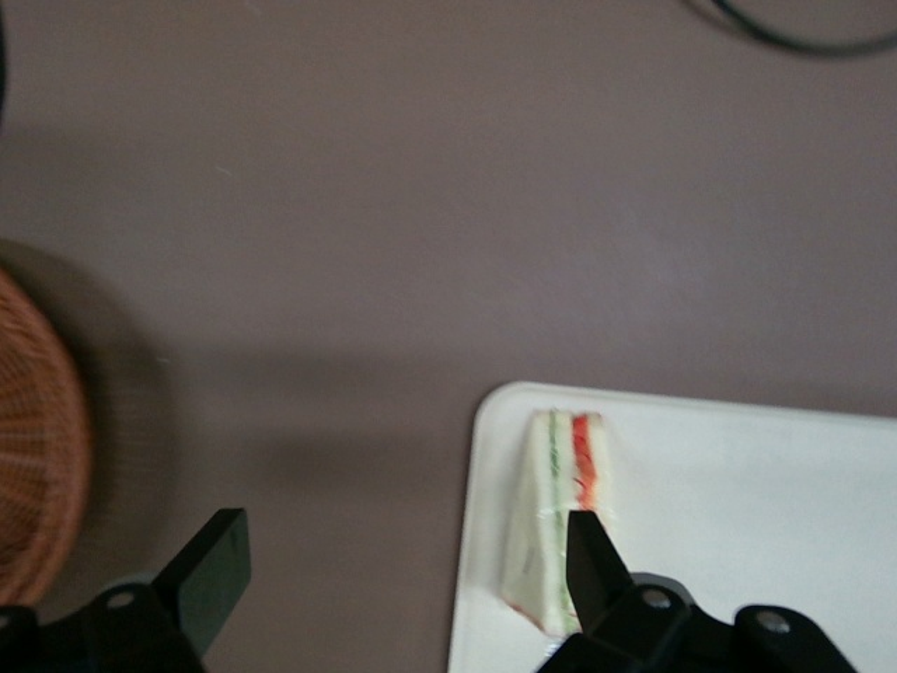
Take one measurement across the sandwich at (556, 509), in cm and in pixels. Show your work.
True span ≈ 13.8 cm
Edges: (533, 622), (576, 415)
Apparent span = √((576 - 533)² + (622 - 415)²) = 211 px
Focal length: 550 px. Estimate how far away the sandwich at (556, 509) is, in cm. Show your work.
Distance from the camera = focal length × true span / apparent span = 550 × 13.8 / 211 = 36.0 cm
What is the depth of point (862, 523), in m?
0.393
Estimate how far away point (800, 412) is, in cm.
39.1
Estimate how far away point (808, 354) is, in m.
0.391
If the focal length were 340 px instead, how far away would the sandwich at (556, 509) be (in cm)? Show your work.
Distance from the camera = focal length × true span / apparent span = 340 × 13.8 / 211 = 22.2 cm
